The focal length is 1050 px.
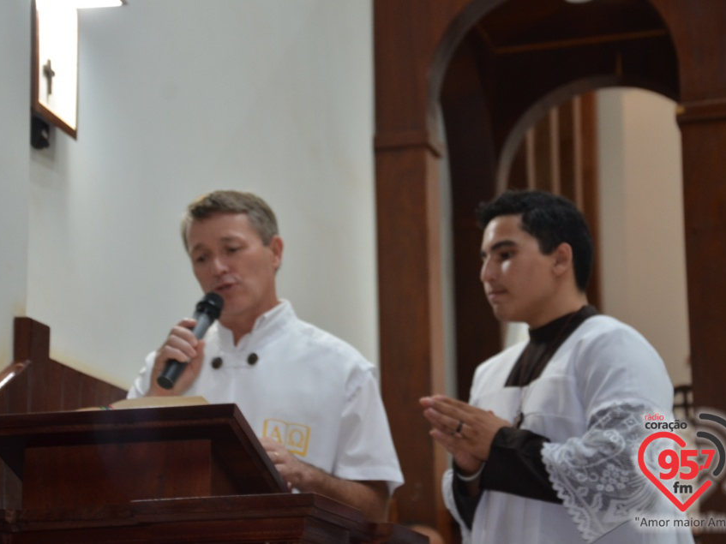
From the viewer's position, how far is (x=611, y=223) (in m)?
12.6

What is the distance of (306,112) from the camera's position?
510cm

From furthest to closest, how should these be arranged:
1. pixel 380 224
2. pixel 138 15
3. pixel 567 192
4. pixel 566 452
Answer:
1. pixel 567 192
2. pixel 380 224
3. pixel 138 15
4. pixel 566 452

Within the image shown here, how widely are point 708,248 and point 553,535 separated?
2.59 m

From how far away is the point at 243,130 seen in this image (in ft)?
14.6

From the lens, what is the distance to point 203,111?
164 inches

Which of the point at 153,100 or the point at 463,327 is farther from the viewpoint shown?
the point at 463,327

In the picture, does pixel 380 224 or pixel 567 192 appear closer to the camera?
pixel 380 224

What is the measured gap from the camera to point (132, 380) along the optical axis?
12.0 feet

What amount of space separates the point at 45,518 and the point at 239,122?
2.72m

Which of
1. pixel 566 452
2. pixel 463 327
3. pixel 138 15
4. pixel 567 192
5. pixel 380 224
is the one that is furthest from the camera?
pixel 567 192

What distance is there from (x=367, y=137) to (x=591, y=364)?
2682 millimetres

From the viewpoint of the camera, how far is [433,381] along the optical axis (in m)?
5.39

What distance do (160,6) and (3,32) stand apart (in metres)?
1.16

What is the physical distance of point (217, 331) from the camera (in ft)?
11.2

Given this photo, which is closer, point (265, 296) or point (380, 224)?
point (265, 296)

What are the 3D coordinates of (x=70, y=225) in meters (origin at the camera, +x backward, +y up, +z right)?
(-3.27, 0.14, -0.91)

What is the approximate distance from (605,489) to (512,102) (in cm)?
526

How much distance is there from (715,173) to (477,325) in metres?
2.84

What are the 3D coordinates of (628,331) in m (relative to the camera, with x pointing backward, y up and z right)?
(-3.24, -0.18, 0.82)

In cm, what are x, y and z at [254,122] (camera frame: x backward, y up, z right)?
(-456, 65, -47)

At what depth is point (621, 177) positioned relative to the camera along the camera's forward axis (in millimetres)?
12650

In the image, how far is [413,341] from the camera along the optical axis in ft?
17.7
